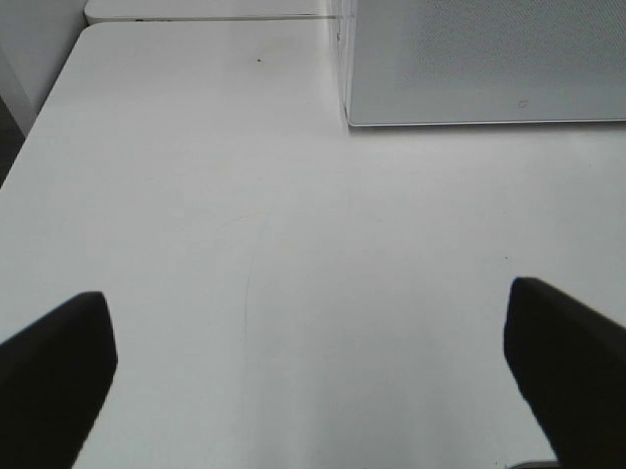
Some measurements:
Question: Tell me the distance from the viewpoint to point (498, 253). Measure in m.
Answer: It's about 0.438m away.

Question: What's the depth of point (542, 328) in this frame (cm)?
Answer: About 10.7cm from the camera.

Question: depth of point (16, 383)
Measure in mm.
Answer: Around 85mm.

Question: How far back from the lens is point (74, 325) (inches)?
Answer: The depth is 4.1in.

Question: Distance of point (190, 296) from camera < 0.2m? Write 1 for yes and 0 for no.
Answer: 0

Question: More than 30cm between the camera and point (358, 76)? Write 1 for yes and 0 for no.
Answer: 1

